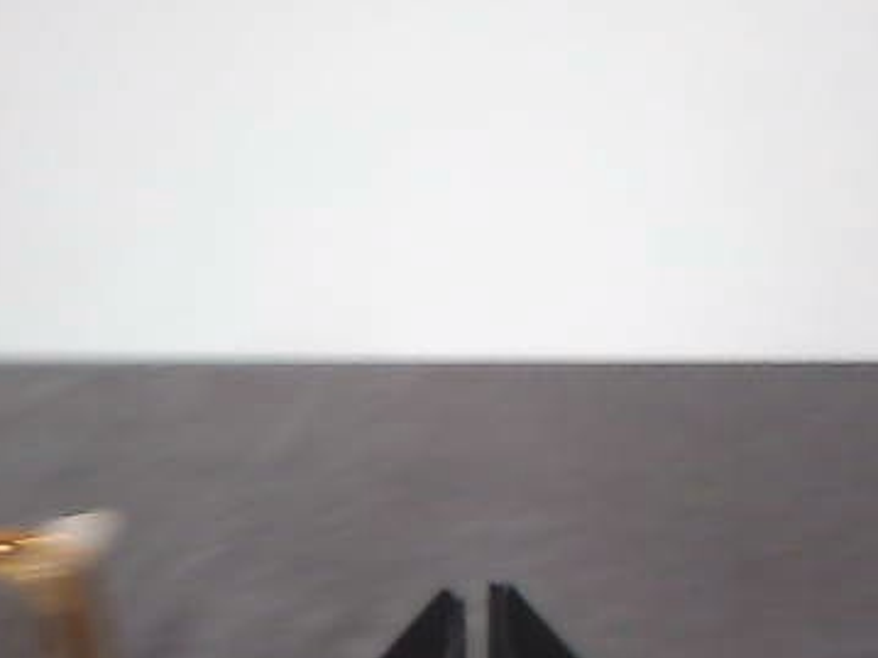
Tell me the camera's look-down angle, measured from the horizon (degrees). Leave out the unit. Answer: 24
